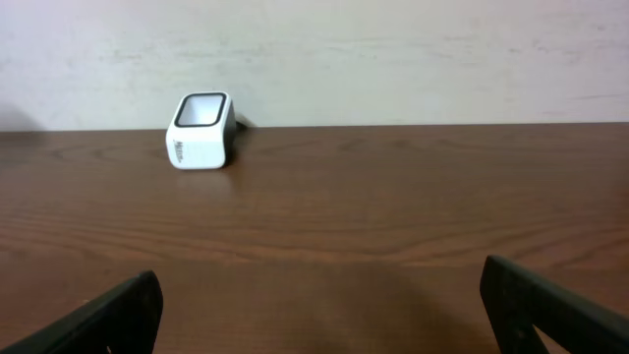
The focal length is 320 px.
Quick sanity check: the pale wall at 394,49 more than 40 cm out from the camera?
Yes

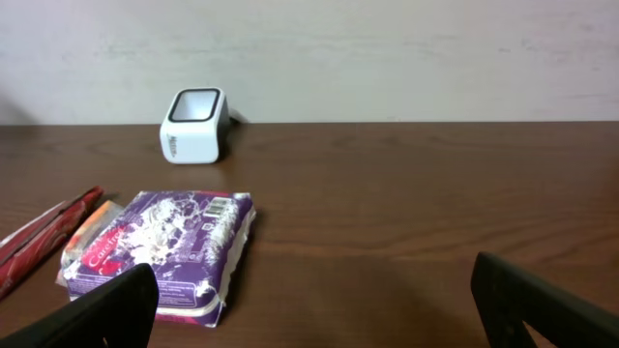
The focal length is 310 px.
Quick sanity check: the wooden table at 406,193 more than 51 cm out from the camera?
No

